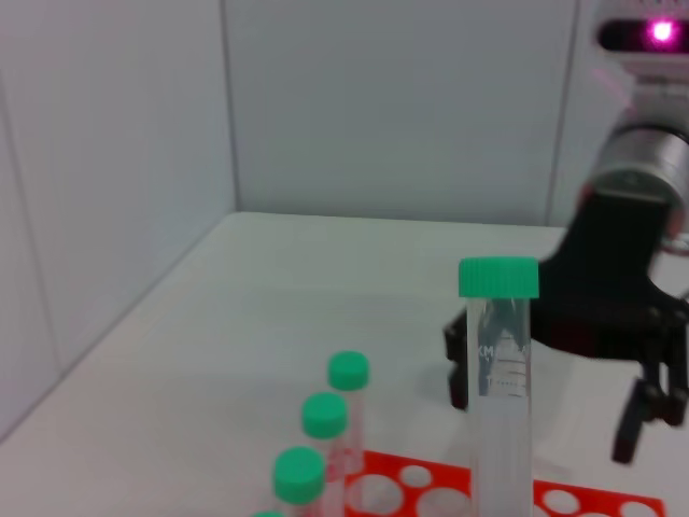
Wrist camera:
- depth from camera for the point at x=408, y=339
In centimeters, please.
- 55.1 cm
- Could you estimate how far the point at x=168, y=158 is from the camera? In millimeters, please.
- 632 mm
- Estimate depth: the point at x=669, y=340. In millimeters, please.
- 344 mm
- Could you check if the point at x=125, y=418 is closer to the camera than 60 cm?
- yes
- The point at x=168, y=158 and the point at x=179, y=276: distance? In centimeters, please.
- 11.5 cm
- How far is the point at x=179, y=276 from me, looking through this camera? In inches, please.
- 25.7 in
